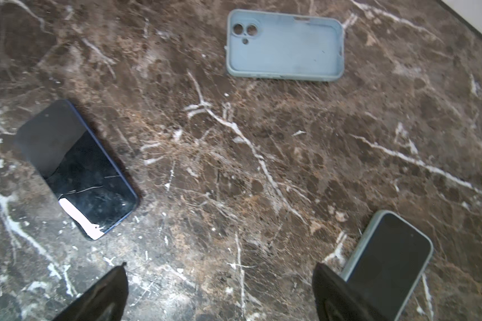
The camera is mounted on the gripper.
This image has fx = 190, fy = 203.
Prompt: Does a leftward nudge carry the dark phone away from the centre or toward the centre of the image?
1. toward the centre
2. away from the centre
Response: 2.

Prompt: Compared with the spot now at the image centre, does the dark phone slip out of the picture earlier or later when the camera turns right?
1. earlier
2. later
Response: 1.

